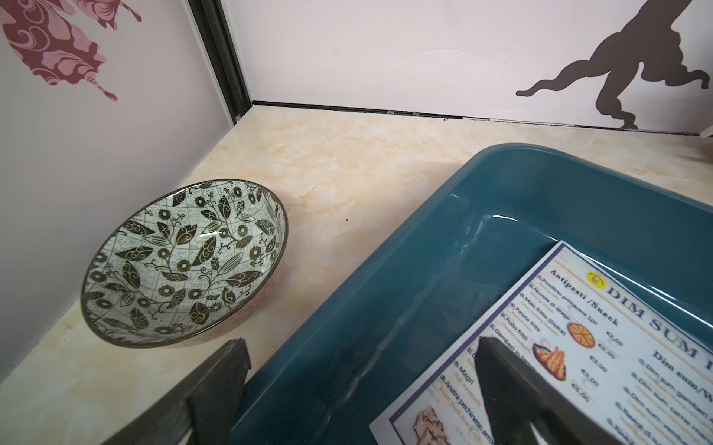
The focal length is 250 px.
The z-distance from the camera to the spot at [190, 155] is 354 mm.
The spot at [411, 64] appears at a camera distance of 375 mm.
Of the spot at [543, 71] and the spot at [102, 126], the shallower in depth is the spot at [102, 126].
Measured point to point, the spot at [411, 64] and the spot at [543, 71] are 194 mm apart.
